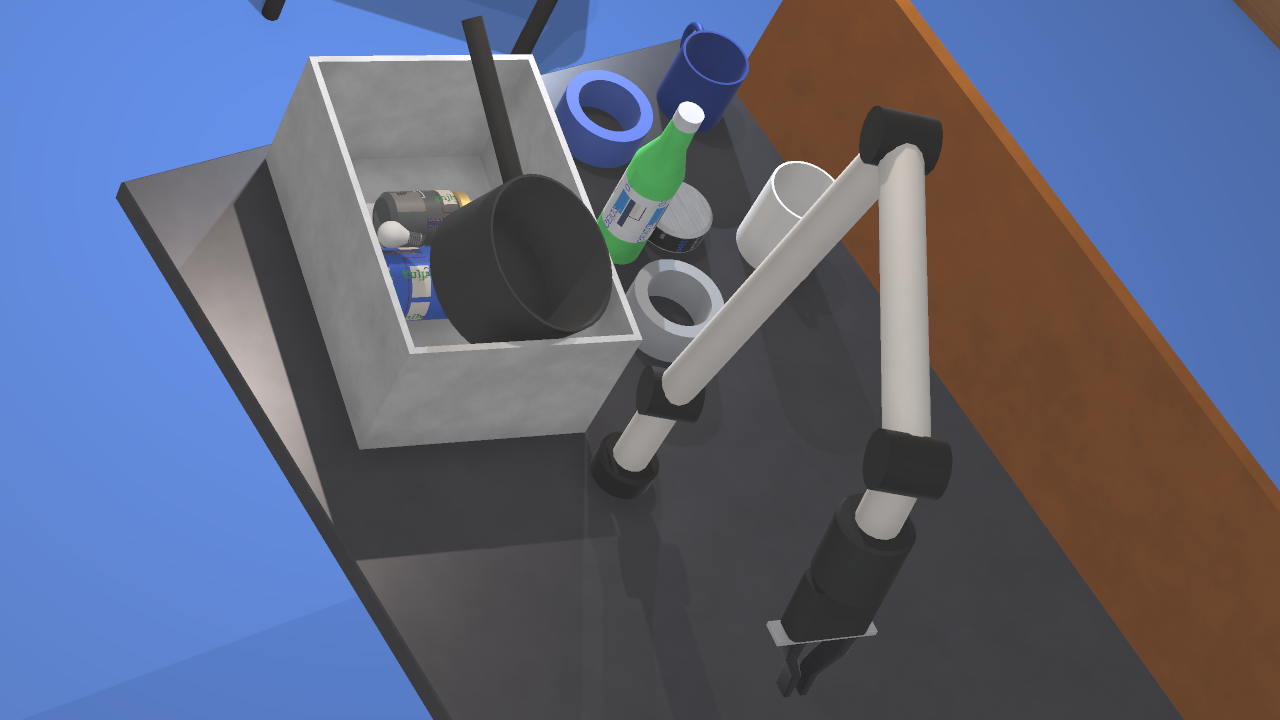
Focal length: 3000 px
Estimate the camera's range to the bulb at (397, 235). Roughly 3.15 meters.
Report the depth value at pixel (1140, 195). Roughly 5.09 meters.
How far off is the bottle at (648, 186) from whoever took this picture? Roughly 3.25 meters.
What is the depth value of the pot at (517, 242)? Roughly 3.15 meters.
Camera-to-pixel (758, 466) range? Roughly 3.25 meters.
Determine the distance from the pot at (517, 242) to the bulb at (397, 235). Roughly 0.13 meters.
Quick check: how far is the bottle at (648, 186) from pixel (776, 121)? Roughly 0.55 meters.
